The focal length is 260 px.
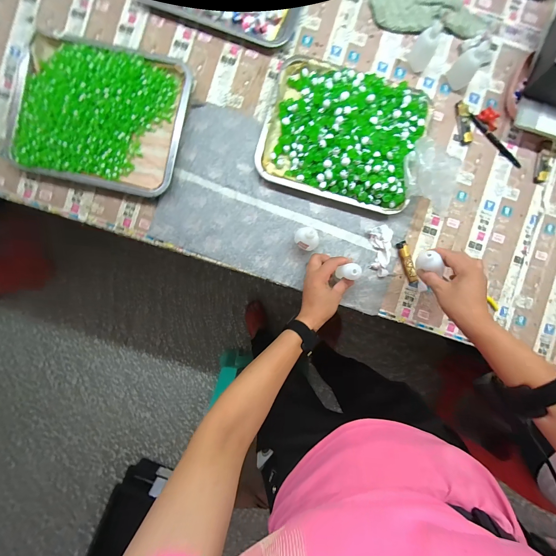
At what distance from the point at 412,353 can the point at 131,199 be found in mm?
1218

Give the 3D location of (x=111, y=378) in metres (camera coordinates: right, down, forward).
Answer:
(-0.785, 0.479, 1.247)

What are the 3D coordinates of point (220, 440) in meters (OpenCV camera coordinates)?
(-0.065, 0.183, 0.290)

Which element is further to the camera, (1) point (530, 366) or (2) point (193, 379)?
(2) point (193, 379)

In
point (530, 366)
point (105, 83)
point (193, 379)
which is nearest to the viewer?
point (530, 366)

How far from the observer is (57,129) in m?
0.49

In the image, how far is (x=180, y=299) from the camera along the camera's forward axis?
1.20m

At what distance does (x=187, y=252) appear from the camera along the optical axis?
514 mm

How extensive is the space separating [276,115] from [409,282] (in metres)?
0.41

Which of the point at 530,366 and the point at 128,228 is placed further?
the point at 128,228

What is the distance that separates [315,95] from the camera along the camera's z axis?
485 mm

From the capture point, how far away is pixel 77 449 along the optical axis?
4.082ft

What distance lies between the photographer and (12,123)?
525 mm

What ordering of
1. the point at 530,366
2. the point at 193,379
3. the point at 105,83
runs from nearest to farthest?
the point at 530,366 → the point at 105,83 → the point at 193,379

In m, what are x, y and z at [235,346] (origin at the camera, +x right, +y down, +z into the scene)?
(-0.192, 0.311, 1.179)

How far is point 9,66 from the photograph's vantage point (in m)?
0.53

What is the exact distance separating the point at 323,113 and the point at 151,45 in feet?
1.20

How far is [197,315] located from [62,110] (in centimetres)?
85.6

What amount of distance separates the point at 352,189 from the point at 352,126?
0.11m

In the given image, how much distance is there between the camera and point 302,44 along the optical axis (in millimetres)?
516

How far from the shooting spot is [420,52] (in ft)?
1.57

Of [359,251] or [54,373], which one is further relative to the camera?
[54,373]

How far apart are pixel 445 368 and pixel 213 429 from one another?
1.15 meters
